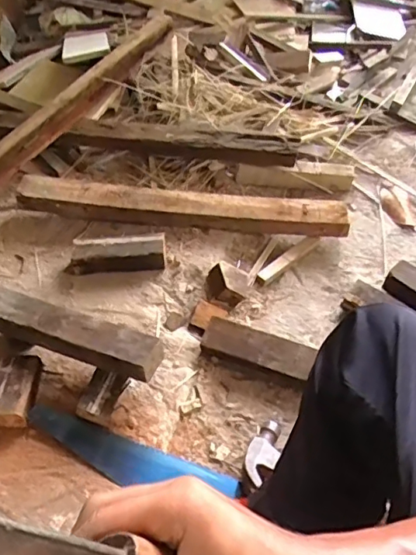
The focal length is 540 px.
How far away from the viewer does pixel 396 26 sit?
173.8cm

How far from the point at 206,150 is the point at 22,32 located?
892 mm

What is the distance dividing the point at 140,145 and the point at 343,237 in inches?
19.34

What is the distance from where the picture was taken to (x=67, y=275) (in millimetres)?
1019

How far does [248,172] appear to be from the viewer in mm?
1221

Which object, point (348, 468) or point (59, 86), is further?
point (59, 86)

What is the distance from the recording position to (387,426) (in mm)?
530

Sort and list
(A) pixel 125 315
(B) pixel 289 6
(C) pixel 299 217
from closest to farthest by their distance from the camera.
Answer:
(A) pixel 125 315
(C) pixel 299 217
(B) pixel 289 6

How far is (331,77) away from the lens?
4.833 ft

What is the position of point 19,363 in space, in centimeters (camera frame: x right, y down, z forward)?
(-29.5, 13.4, 85.4)

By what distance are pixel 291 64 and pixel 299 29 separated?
33.6 cm

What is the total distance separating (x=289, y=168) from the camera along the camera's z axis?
1172 mm

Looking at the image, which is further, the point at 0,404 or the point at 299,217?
the point at 299,217

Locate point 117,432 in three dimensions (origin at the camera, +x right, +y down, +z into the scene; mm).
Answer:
(-135, 230, 818)

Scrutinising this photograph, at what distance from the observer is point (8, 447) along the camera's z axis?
2.629ft

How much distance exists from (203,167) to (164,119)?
0.526 ft

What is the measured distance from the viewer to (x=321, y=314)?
100.6cm

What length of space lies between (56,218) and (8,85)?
46.1 centimetres

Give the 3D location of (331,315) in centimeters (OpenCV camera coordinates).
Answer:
(22.8, 6.9, 100.1)

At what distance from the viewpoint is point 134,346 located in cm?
82.1

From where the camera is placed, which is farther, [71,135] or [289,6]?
[289,6]

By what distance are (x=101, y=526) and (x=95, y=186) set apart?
924mm

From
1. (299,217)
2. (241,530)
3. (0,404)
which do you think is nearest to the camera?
(241,530)
